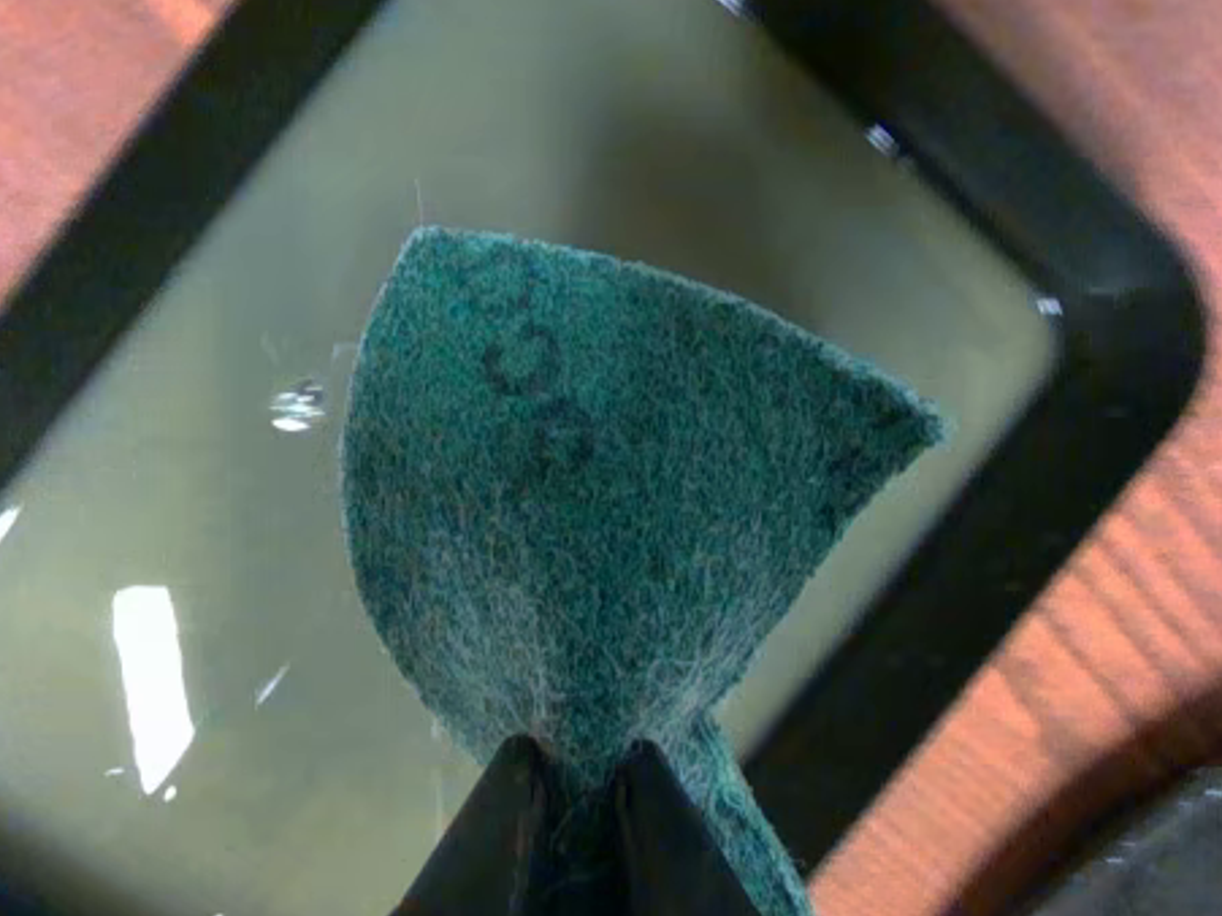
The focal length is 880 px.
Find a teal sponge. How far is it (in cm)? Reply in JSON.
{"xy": [621, 445], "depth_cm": 9.0}
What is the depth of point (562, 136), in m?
0.193
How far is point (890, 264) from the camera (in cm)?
20.7
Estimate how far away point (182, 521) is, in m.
0.192
